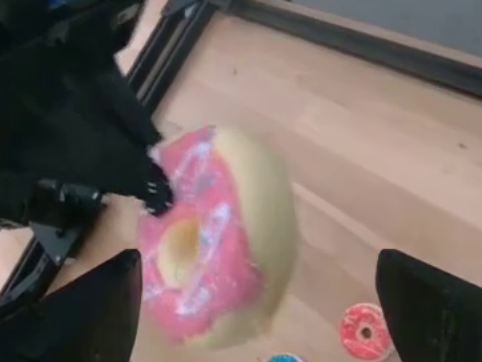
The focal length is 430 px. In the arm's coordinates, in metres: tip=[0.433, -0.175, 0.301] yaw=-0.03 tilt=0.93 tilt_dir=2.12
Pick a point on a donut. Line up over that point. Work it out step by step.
Donut: pixel (209, 254)
Going straight down, the gripper lands at: (466, 338)
Gap right in the image: about -0.025 m
Gap up in the image: about 0.010 m
Image right, in the arm's axes = (cos(yaw), sin(yaw)) = (cos(-0.03), sin(-0.03)) = (1.000, -0.030)
Image up, in the arm's axes = (-sin(yaw), cos(yaw)) = (0.030, 1.000)
Move = gap right * image right + gap up * image up = -0.025 * (1.000, -0.030) + 0.010 * (0.030, 1.000) = (-0.025, 0.011) m
Goal = tip + move = (0.433, -0.175) + (-0.025, 0.011) = (0.408, -0.164) m
Length of the move = sqrt((-0.025)^2 + 0.011^2) = 0.027 m
Lined up to begin with (within 0.02 m)? 0.027 >= 0.02, so no
